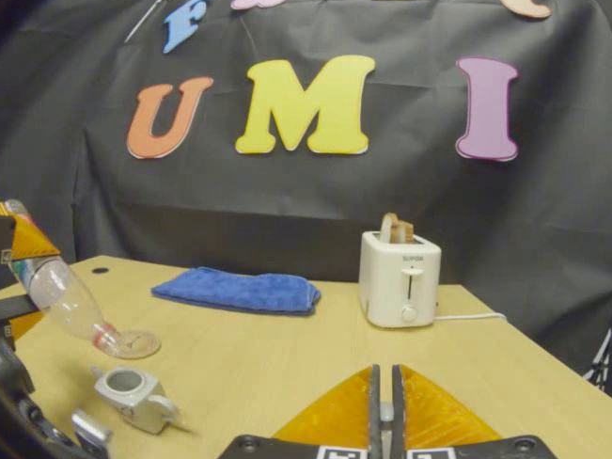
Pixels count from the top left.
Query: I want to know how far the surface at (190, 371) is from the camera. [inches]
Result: 14 inches
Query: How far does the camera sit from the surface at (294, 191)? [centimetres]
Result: 78 centimetres
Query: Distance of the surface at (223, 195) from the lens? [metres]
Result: 0.82 metres
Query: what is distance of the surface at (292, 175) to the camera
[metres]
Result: 0.78 metres
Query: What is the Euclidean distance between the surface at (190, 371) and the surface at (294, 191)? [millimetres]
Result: 552 millimetres
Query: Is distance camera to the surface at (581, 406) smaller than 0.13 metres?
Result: no
